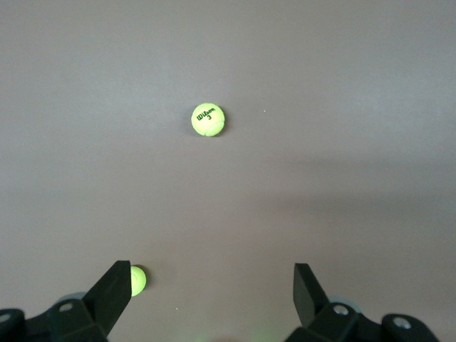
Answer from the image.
Operator: In the image from the wrist camera, what shift lines the gripper up on the tennis ball at (x=208, y=117)? I need it in metres.
Robot: Approximately 0.034 m left and 0.140 m up.
Operator: What distance along the pointing axis separates the jaws from the tennis ball at (x=208, y=117)? I need it in metres.
Robot: 0.402 m in the pointing direction.
